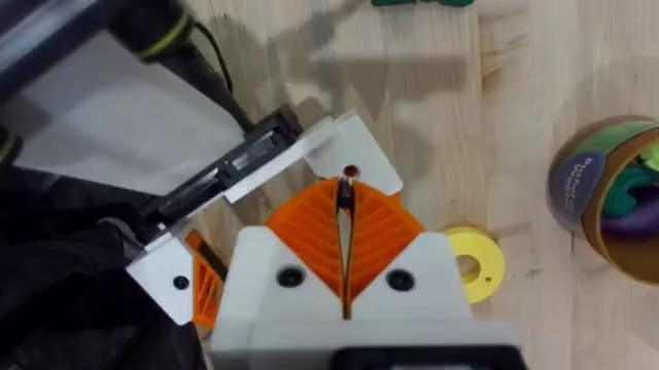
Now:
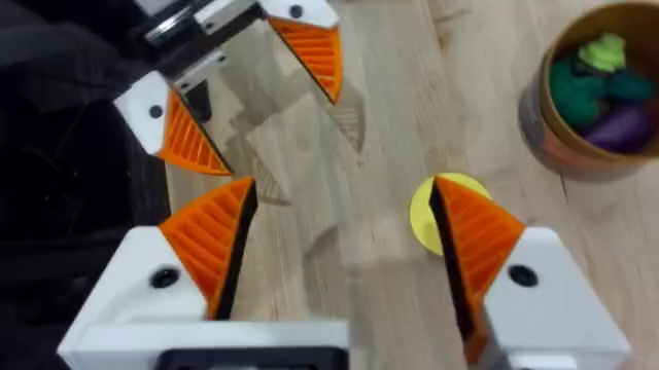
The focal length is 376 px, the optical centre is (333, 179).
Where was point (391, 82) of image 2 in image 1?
[420, 124]
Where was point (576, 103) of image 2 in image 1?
[615, 196]
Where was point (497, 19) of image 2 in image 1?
[555, 57]
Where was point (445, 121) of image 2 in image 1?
[472, 174]
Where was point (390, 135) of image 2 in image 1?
[412, 183]
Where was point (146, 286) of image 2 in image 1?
on the gripper
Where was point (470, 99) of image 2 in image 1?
[503, 151]
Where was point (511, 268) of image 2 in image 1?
on the gripper
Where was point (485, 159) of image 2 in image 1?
[505, 215]
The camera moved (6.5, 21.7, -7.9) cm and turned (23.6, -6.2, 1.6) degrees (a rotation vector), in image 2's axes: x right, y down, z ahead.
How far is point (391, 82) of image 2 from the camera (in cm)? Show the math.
Match in image 1: (420, 124)
Lens distortion: small
Without the rotation = (420, 124) rotated by (-23.6, 6.2, -1.6) degrees = (468, 279)
Shift in y = 279 - 82 = 197 px
Pixels from centre = 279 - 179 = 100 px
Depth = (focal length * move down - pixels from centre * move ahead) / shift = (376 * 21.7 - 100 * (-7.9)) / 197 = (8159.2 - (-790)) / 197 = 8949.2 / 197 = 45.4 cm
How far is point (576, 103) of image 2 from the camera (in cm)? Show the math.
Match in image 1: (615, 196)
Lens distortion: small
Without the rotation = (615, 196) rotated by (-23.6, 6.2, -1.6) degrees = (727, 364)
Shift in y = 364 - 103 = 261 px
Pixels from centre = 364 - 179 = 185 px
Depth = (focal length * move down - pixels from centre * move ahead) / shift = (376 * 21.7 - 185 * (-7.9)) / 261 = (8159.2 - (-1461.5)) / 261 = 9620.7 / 261 = 36.9 cm
